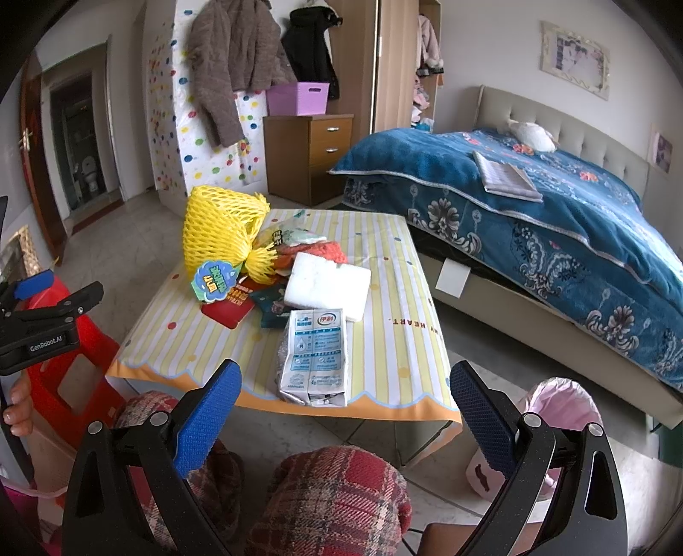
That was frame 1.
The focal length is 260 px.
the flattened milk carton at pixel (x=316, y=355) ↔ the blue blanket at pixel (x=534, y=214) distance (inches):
21.7
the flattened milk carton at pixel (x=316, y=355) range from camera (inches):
10.4
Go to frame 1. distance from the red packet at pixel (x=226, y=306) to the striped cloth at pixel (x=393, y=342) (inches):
9.0
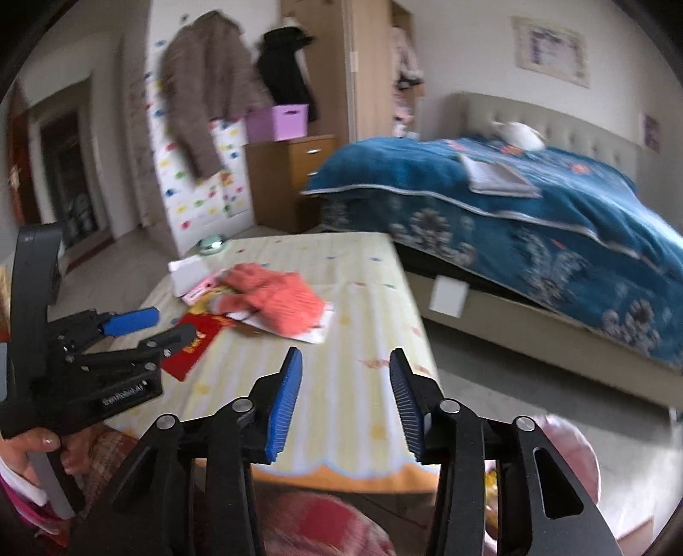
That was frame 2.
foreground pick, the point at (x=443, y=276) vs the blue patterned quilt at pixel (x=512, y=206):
blue patterned quilt at pixel (x=512, y=206)
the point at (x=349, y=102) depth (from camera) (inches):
51.3
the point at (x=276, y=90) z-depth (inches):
50.9
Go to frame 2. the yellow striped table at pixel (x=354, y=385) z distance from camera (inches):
9.7
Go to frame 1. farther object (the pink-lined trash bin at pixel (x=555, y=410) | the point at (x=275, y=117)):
point at (x=275, y=117)
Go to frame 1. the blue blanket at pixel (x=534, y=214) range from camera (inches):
18.3
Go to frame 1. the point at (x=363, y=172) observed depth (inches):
24.9
